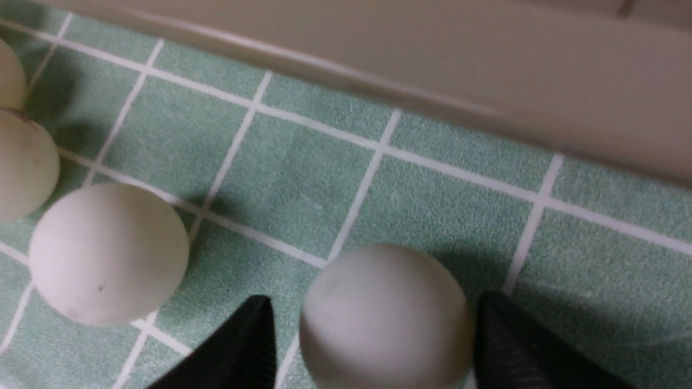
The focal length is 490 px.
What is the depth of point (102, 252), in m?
0.12
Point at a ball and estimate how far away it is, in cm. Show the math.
Position in the image: (385, 316)
Edges: (301, 316), (470, 316)
Size in pixels = 470 - 301 = 169 px
True size ≈ 3.7 cm
Depth = focal length × true size / size in pixels = 490 × 3.7 / 169 = 10.7 cm
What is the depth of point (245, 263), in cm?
15.7
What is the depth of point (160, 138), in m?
0.18
